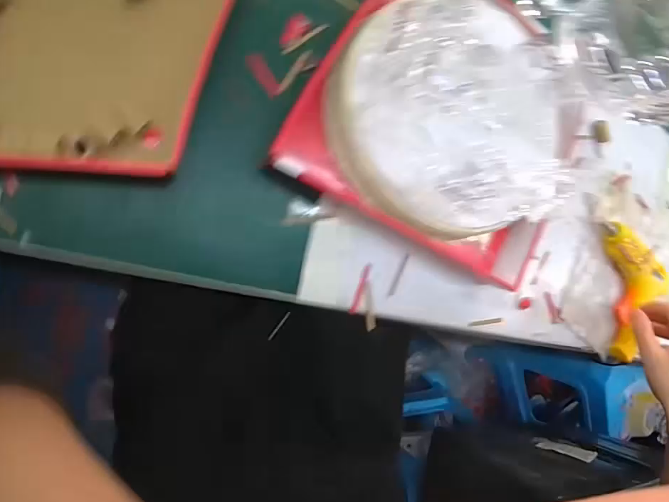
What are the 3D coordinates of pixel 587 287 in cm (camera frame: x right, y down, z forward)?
(28.2, 3.6, 43.0)

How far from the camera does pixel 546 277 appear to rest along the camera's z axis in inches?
16.19

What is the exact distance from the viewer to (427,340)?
1.140m

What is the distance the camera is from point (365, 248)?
0.341 meters

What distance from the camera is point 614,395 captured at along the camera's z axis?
862 mm

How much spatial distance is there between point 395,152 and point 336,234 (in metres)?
0.078

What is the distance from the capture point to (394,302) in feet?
1.169

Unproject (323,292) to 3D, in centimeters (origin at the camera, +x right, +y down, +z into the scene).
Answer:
(-0.9, 3.1, 33.3)

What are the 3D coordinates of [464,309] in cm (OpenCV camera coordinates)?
(11.9, 5.3, 38.4)

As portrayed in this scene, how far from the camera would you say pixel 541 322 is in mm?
413

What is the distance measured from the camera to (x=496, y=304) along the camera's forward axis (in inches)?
15.56

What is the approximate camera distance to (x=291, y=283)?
32.9cm

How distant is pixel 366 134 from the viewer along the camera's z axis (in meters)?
0.297
